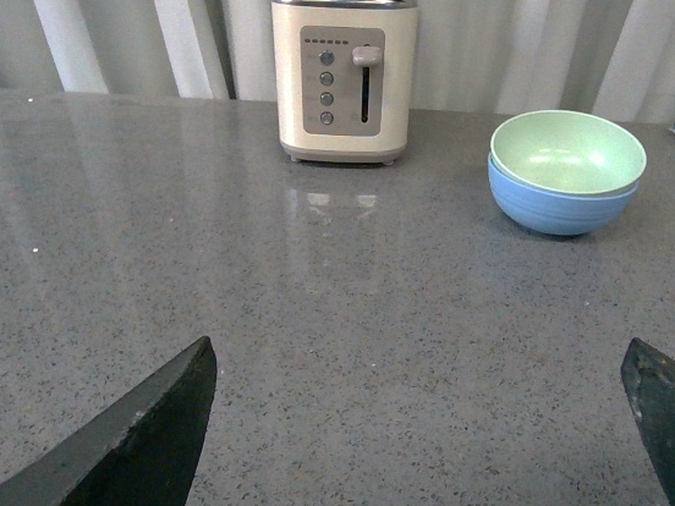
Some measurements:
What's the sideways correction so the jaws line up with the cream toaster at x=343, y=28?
From here, 3.4 cm left.
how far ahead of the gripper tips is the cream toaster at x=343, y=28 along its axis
44.5 cm in the pointing direction.
